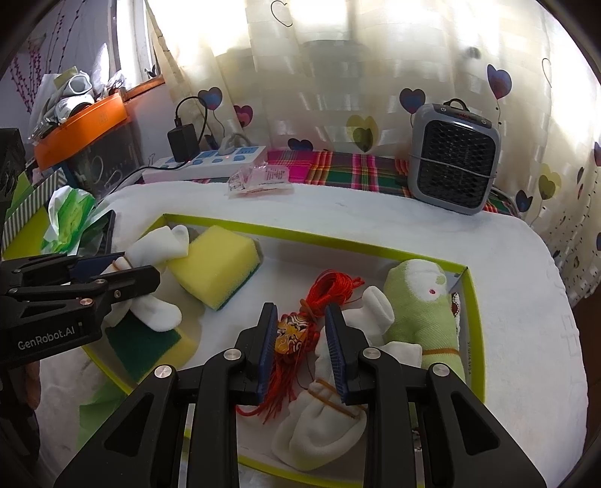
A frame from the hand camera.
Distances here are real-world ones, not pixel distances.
pixel (151, 278) → pixel (145, 190) length:
10.8 inches
sensor-to-pixel (170, 255) distance:
6.0 inches
Euclidean distance pixel (193, 183) to pixel (321, 314):
11.6 inches
lens-to-pixel (151, 278) distance:
4.9 inches
